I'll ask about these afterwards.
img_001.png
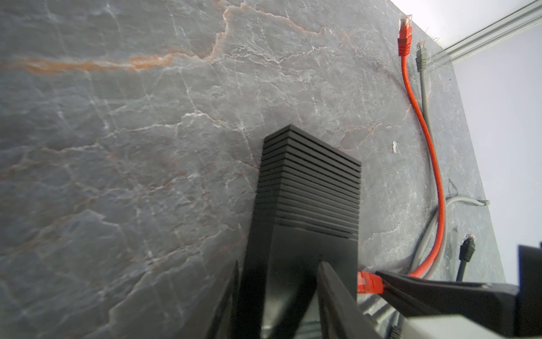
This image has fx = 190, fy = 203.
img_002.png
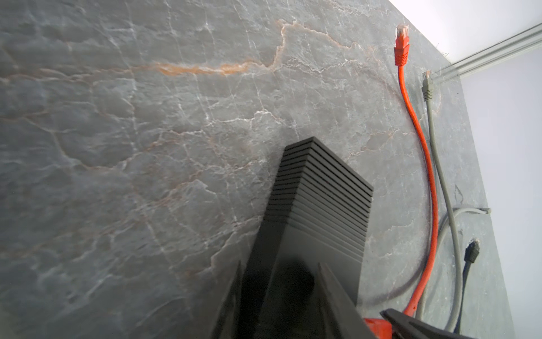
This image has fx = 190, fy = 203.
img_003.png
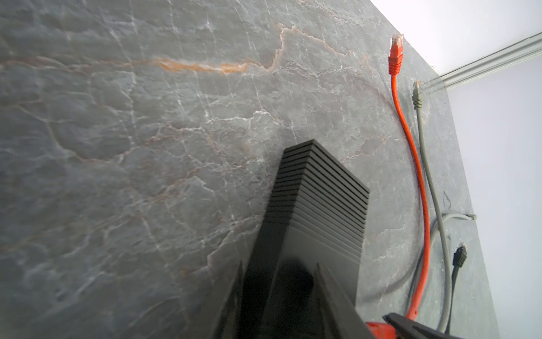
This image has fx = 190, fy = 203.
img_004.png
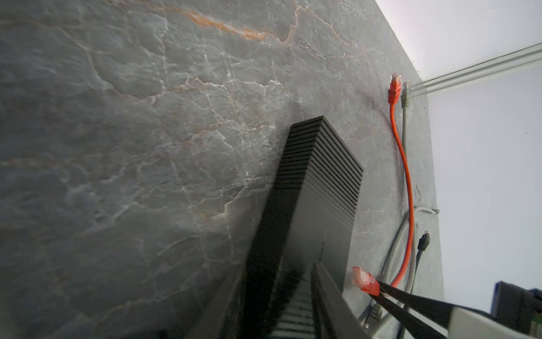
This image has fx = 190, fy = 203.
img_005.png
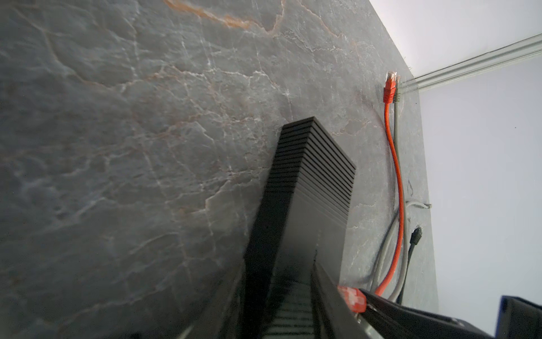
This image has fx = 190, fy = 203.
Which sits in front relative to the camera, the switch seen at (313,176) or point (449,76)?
switch seen at (313,176)

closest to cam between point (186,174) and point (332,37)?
point (186,174)

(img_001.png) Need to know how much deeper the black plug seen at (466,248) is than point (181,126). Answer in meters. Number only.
0.176

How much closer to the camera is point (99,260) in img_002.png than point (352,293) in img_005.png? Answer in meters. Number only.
0.062

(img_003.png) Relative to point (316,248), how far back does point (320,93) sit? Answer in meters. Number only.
0.070

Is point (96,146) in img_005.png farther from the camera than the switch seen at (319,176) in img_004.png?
no

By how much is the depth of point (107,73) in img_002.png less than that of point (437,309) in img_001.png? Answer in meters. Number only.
0.028

